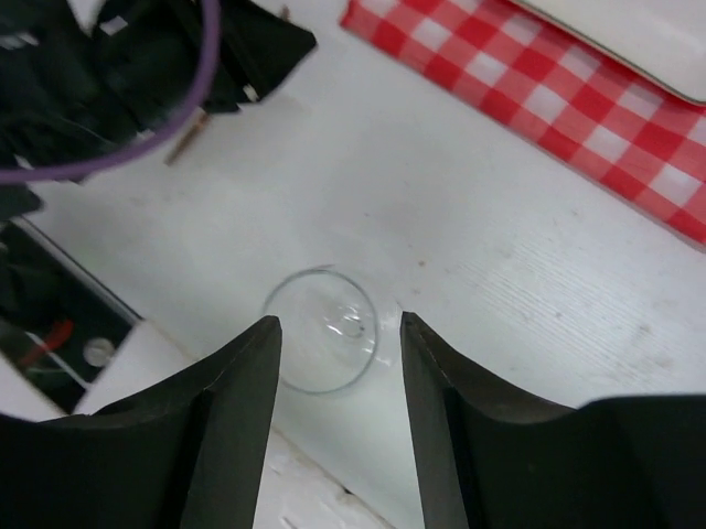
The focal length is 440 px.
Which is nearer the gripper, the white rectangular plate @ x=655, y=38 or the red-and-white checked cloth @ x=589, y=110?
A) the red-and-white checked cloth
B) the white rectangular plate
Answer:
A
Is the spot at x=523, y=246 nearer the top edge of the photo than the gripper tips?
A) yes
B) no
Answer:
A
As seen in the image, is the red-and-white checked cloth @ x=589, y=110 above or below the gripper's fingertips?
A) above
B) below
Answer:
A
